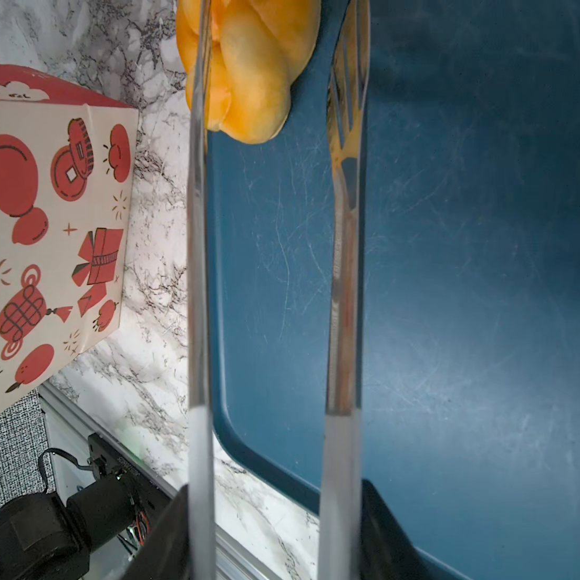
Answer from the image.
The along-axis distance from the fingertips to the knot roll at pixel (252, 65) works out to 14 cm.
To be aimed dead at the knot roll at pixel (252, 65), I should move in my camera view up.
